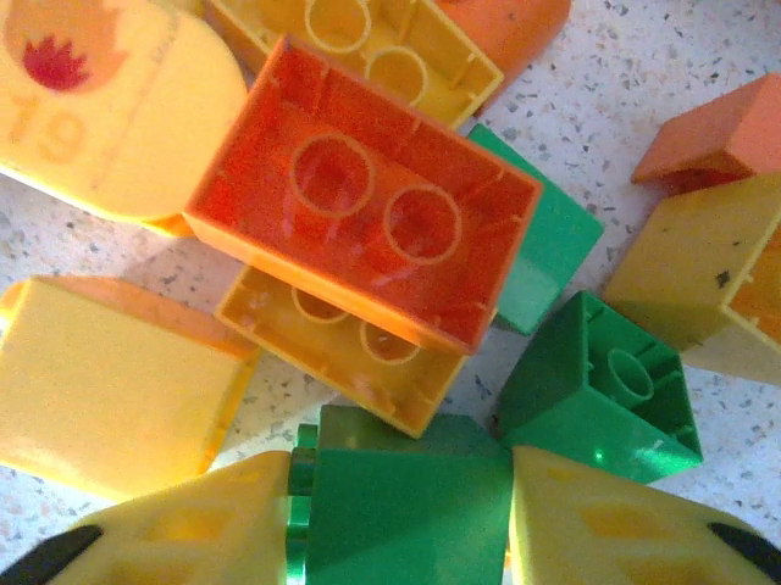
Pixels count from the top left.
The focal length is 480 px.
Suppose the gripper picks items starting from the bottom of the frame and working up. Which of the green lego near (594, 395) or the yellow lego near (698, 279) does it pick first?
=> The green lego
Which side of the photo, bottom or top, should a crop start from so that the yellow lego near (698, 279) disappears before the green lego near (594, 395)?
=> Top
